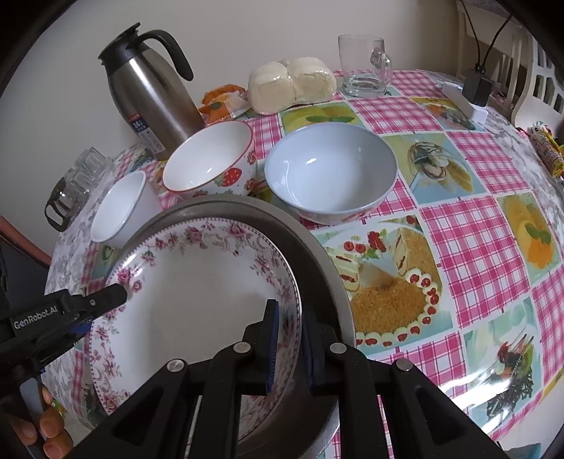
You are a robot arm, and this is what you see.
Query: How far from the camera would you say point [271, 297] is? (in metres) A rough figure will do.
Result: Roughly 0.14 metres
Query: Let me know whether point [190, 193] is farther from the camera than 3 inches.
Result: Yes
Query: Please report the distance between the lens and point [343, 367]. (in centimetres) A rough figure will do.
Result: Roughly 7 centimetres
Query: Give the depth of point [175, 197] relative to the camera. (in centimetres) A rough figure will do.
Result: Roughly 28 centimetres
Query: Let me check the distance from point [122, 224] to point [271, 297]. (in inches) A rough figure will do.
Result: Roughly 8 inches
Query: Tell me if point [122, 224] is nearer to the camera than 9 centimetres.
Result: No
